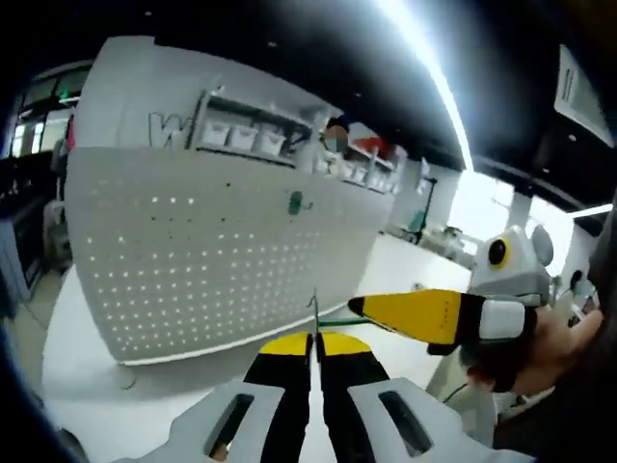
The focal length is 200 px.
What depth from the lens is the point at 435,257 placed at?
1.618m

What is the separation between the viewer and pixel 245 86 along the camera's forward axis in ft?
7.237

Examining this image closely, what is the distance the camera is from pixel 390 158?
4.684 m

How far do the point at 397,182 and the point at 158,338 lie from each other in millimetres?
5624

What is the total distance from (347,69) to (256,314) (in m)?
3.018

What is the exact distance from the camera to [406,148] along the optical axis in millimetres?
4549

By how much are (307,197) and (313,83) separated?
3229 mm

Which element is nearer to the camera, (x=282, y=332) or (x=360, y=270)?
(x=282, y=332)

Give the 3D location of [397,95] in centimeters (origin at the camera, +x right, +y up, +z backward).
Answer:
(132.7, 216.8, -239.9)

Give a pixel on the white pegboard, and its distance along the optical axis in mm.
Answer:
[193,260], 268 mm

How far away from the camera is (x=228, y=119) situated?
87.54 inches

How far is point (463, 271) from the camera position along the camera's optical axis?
1368 millimetres

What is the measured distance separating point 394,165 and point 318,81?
10.036 feet

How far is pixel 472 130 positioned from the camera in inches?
95.69

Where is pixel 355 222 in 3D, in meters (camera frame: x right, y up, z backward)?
(0.111, 0.034, -0.510)

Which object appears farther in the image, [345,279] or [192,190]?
[345,279]

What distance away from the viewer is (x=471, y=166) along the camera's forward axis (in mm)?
3726

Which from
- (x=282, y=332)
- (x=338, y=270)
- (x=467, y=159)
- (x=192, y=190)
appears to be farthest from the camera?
(x=467, y=159)

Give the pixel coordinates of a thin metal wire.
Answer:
(316, 313)
